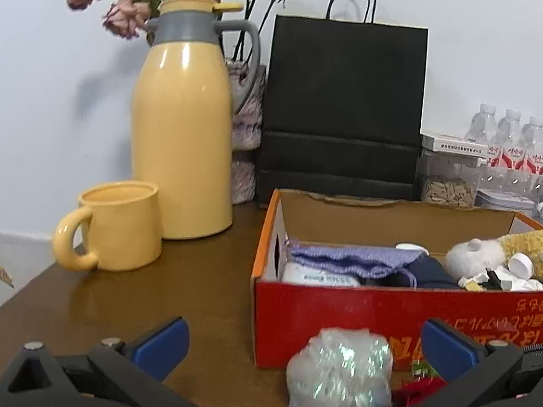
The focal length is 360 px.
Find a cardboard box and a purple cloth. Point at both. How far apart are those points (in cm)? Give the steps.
Cardboard box: at (287, 313), depth ≈ 21.4 cm
Purple cloth: at (365, 261), depth ≈ 27.8 cm
Difference in the image plane ≈ 6.4 cm
Depth difference = 27.8 - 21.4 = 6.4 cm
Total distance = √(difference in the image plane² + depth difference²) = √(6.4² + 6.4²) = 9.1 cm
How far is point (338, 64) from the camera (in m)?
0.52
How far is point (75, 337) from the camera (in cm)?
23.7
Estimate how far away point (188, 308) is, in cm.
29.8
